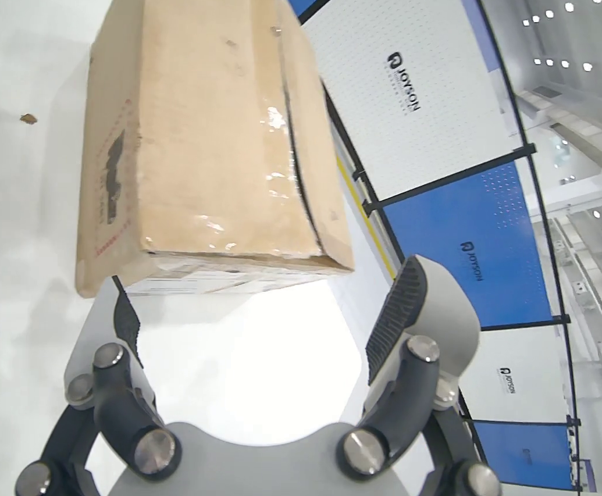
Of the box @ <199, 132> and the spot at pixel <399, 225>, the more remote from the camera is the spot at pixel <399, 225>.
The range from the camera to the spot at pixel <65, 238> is 24.4 centimeters.
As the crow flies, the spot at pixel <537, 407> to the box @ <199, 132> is 386.5 centimeters.
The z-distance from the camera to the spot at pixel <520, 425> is 294.7 centimeters.
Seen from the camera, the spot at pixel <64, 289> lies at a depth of 23.6 centimeters.
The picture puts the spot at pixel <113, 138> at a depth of 19.6 centimeters.
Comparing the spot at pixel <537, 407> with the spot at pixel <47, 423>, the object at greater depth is the spot at pixel <537, 407>.
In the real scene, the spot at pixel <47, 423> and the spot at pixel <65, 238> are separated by 16.2 centimeters, point to point.
